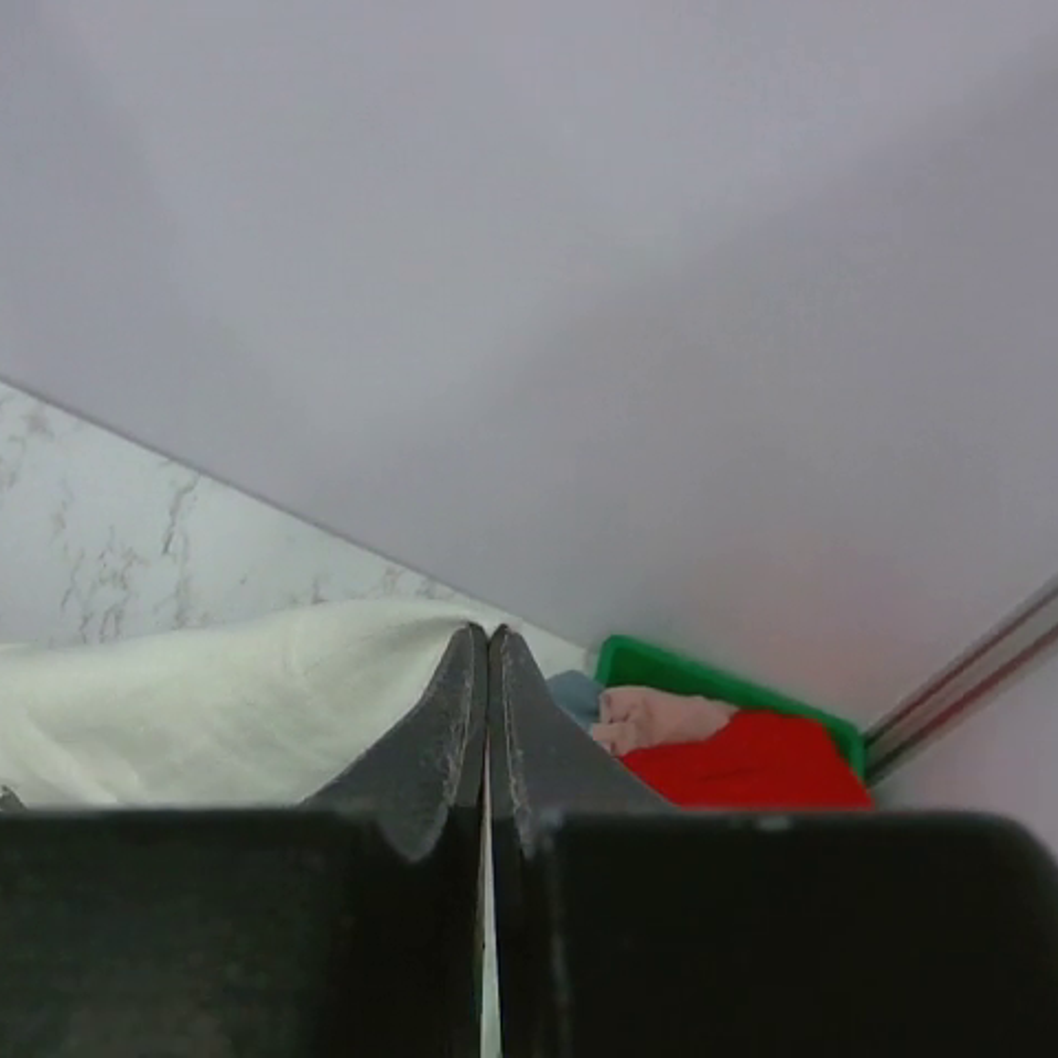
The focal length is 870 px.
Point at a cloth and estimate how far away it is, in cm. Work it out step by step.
Position in the image: (640, 717)
Opposite edges: (660, 692), (666, 744)
Apparent span = sqrt((666 - 660)^2 + (744 - 692)^2) = 52 px
Actual span ≈ 4.3 cm
Distance from the camera = focal length * actual span / apparent span = 870 * 4.3 / 52 = 71.9 cm
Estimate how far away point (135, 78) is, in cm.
58.7
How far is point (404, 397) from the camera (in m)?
0.700
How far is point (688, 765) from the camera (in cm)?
69.0
